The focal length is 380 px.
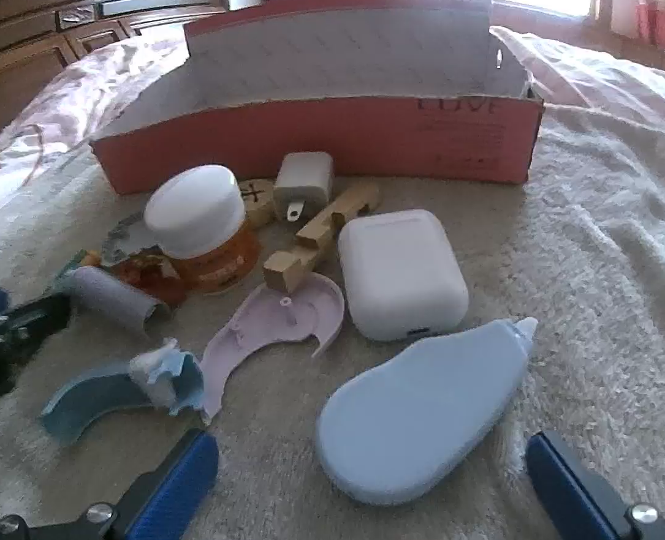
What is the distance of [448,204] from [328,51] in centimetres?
21.2

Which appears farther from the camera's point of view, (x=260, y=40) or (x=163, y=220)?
(x=260, y=40)

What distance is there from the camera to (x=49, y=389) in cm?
13.6

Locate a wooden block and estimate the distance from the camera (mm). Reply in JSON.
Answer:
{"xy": [318, 240], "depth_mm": 151}

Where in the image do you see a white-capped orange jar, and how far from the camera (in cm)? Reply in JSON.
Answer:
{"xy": [200, 231], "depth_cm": 13.6}

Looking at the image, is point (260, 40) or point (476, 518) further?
point (260, 40)

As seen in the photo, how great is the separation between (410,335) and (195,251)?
0.088 metres

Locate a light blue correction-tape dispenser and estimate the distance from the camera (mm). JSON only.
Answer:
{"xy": [421, 415], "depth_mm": 97}

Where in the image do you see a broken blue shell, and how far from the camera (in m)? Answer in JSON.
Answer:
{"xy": [121, 393], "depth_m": 0.119}

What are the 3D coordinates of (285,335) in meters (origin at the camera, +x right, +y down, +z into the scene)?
(-0.018, 0.024, 0.137)

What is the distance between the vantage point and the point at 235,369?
0.432 feet

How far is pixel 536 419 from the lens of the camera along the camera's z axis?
4.02 inches

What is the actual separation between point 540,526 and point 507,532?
0.035ft

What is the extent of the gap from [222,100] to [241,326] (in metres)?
0.294

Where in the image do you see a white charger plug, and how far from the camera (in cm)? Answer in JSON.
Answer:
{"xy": [301, 186], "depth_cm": 16.7}

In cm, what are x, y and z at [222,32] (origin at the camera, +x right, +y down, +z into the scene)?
(-10.6, -22.5, 29.0)

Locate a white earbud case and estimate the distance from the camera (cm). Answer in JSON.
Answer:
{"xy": [399, 273], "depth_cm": 12.7}

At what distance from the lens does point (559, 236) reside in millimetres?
159

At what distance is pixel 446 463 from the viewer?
87 mm

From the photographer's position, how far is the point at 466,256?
15.6 centimetres

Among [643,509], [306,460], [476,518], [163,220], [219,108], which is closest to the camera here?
[643,509]

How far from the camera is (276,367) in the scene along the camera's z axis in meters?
0.130

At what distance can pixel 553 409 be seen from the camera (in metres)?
0.103
